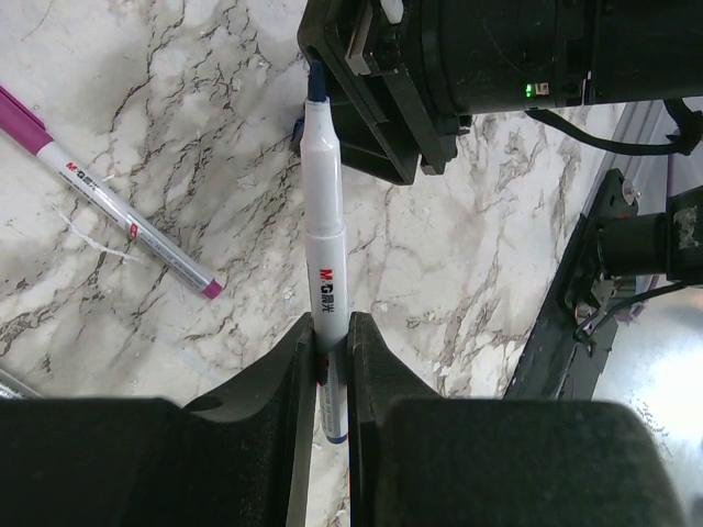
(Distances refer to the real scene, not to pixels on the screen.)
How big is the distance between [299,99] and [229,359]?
0.530ft

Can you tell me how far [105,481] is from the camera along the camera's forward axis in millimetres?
31

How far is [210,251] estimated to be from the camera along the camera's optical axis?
231 mm

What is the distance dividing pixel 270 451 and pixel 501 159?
14.52 inches

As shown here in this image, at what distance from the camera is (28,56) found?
0.620ft

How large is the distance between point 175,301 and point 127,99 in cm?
10.3

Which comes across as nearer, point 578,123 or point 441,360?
point 441,360

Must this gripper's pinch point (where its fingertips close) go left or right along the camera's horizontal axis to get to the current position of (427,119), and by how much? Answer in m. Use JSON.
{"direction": "right", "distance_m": 0.036}

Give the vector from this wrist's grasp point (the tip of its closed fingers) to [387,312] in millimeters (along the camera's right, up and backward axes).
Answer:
(29, -11, -149)

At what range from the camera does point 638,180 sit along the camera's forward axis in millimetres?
536

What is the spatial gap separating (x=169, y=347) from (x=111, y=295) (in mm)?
37

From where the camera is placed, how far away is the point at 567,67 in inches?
5.75

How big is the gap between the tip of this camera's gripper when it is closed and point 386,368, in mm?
57

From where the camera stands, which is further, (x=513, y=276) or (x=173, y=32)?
(x=513, y=276)

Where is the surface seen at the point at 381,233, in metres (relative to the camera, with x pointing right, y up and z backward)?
(0.018, 0.025, -0.299)

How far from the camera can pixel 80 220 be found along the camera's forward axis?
0.647 ft

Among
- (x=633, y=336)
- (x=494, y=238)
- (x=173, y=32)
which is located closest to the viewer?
(x=173, y=32)

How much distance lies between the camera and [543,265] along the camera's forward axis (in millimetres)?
410

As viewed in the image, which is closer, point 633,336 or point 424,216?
point 424,216

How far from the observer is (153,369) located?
0.212 metres

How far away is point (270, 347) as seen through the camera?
248 mm

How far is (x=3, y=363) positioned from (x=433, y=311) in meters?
0.252

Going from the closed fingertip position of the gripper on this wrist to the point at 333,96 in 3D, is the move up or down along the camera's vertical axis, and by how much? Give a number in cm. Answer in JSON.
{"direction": "up", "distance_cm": 9.1}

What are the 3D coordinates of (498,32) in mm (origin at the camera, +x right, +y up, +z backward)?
(50, 83, -149)

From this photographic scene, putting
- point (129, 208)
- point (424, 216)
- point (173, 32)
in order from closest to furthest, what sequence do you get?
point (129, 208)
point (173, 32)
point (424, 216)

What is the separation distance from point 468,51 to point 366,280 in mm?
163

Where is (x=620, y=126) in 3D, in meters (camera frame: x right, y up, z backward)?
(0.323, 0.174, -0.521)
